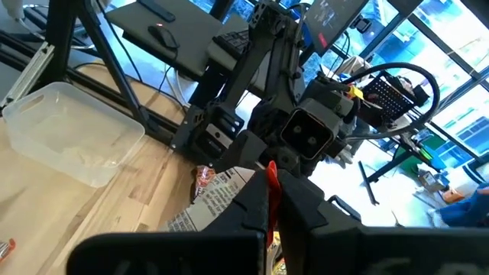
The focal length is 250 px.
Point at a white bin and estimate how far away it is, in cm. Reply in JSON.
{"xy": [69, 132], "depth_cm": 51.4}
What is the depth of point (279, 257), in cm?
53.5
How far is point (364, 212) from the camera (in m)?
2.768
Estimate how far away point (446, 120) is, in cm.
413.3
